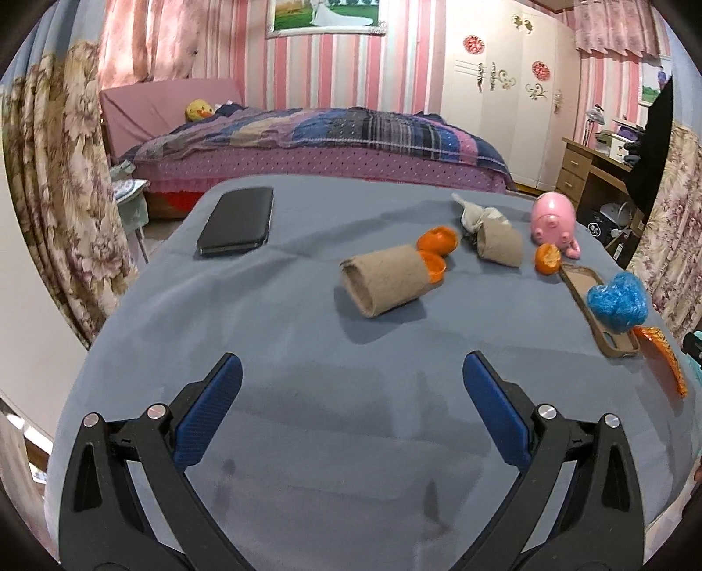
For the spot at pixel (218,68) versus the cardboard tube located at (386,281), the deeper object is the spot at pixel (218,68).
Measured from the camera, the spot at pixel (240,469) is 11 cm away.
A string stretched from the cardboard tube located at (386,281) to the spot at pixel (406,292) would measure 2 cm.
The spot at pixel (424,323) lies at roughly 20 cm from the camera.
From the spot at pixel (562,169) to the spot at pixel (424,323) it is 250 cm.
The spot at pixel (551,309) lies at roughly 22 cm from the camera.
The camera sees the spot at pixel (562,169) at a depth of 166 cm.
From where the picture was taken, the spot at pixel (406,292) is about 20 cm away.
